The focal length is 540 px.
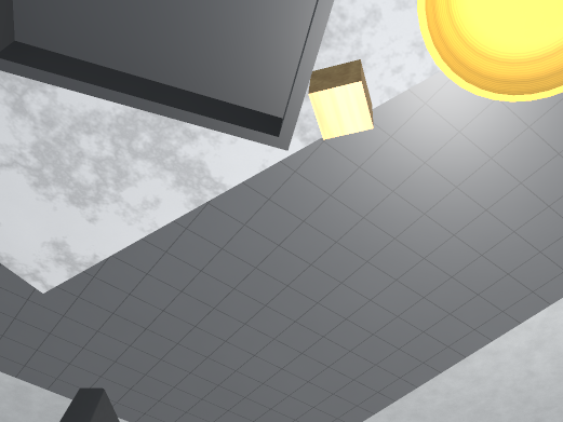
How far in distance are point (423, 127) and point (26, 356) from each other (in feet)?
1.012

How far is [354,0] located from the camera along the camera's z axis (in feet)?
0.701

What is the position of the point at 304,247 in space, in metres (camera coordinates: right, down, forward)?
(0.013, 0.020, 0.300)

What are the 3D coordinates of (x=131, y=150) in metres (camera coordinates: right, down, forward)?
(-0.072, -0.029, 0.270)

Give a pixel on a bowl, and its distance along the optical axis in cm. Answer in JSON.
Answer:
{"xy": [532, 16], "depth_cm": 20.5}

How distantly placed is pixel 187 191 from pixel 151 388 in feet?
0.605

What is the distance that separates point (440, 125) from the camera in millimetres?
244

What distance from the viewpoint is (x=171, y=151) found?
0.268m

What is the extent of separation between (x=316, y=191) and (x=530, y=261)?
129mm

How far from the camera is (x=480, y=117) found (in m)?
0.239

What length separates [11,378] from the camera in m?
1.860

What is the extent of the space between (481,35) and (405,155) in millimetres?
67

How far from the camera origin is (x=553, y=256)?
0.286 m

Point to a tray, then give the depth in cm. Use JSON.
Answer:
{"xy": [163, 30], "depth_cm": 22.8}

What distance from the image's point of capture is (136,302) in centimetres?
34.1

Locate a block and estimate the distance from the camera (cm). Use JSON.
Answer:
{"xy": [340, 99], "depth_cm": 21.7}

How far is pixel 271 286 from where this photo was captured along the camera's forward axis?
322 mm
